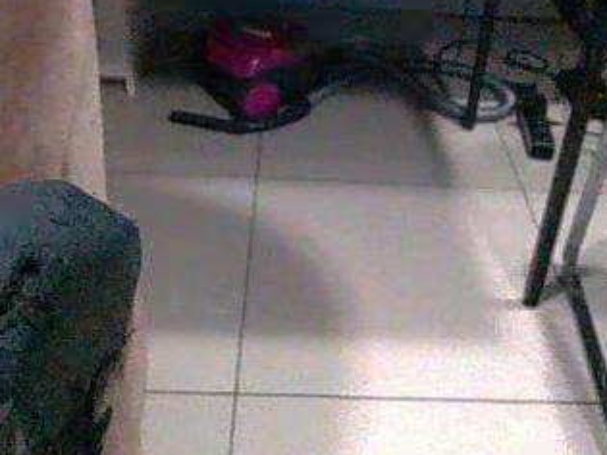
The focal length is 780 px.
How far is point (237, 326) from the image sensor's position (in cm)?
124.5

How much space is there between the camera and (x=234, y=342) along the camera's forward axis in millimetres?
1220

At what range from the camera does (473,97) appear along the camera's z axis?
1677 mm

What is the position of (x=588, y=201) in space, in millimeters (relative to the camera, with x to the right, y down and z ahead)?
(469, -44, 1266)

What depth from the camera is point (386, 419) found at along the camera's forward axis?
1113mm

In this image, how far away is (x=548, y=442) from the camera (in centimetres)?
108.6

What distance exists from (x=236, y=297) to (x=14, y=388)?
4.048ft

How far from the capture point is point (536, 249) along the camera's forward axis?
1.228m

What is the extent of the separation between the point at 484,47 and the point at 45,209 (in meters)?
1.606

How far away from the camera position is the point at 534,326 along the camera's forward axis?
49.48 inches

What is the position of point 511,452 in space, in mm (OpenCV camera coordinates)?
(281, 301, 1074)

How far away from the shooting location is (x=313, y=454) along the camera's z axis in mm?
1067

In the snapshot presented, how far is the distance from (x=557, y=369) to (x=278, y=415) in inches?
16.86

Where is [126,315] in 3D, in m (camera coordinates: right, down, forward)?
(-0.020, 0.010, 0.092)

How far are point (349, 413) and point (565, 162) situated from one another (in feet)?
1.554

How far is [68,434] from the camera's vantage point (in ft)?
0.243
